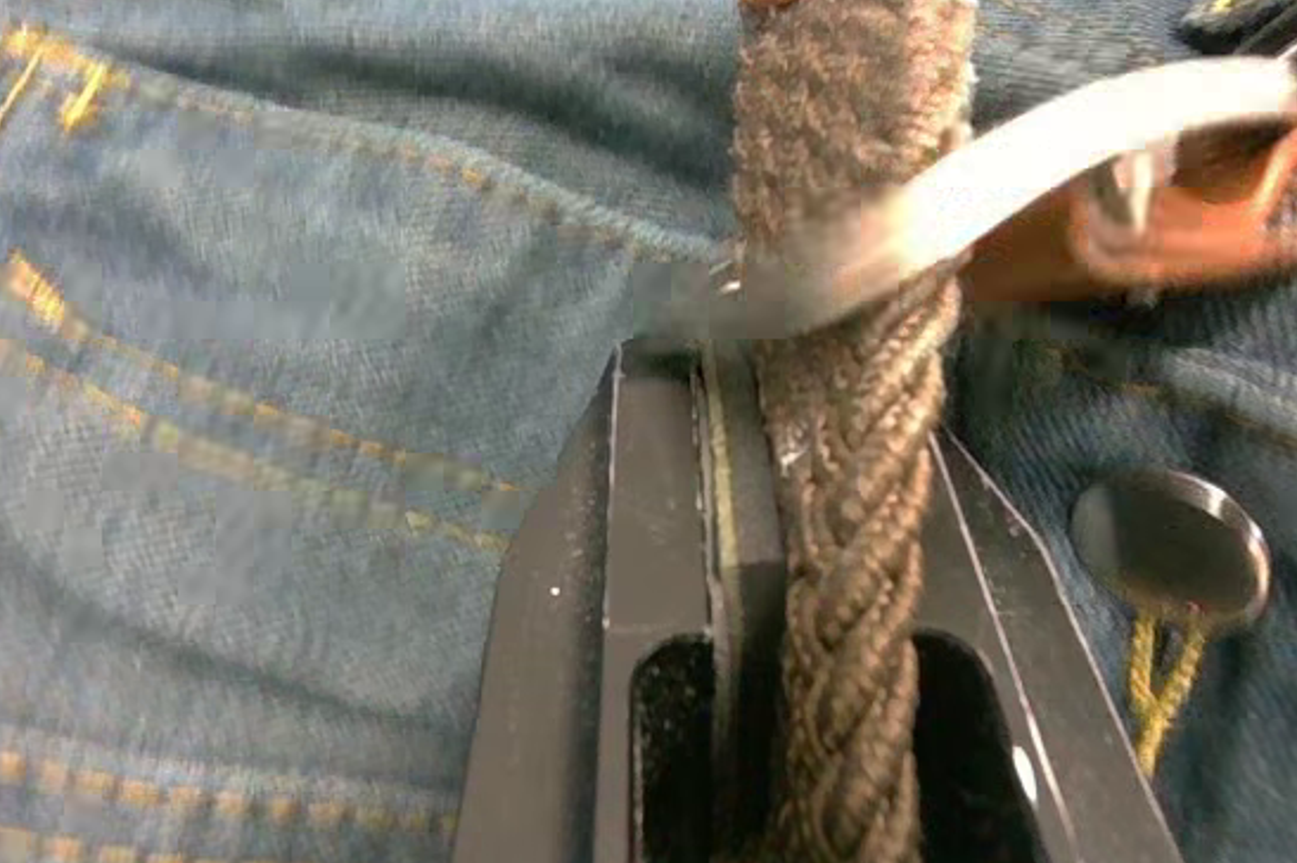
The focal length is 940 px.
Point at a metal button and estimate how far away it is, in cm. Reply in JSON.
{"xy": [1200, 563], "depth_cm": 8.2}
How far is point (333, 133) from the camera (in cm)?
11.5
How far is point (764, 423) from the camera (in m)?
0.069
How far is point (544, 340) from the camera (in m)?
0.110
